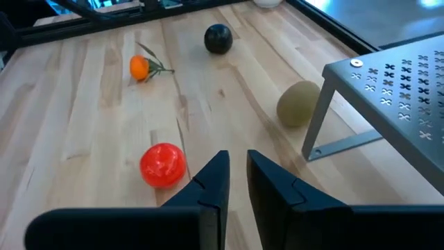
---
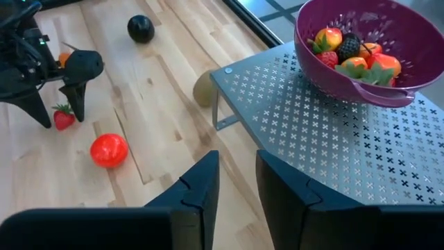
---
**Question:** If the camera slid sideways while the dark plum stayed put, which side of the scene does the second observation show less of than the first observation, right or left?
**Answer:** Left

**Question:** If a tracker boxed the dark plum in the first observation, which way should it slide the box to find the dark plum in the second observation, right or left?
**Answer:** Left

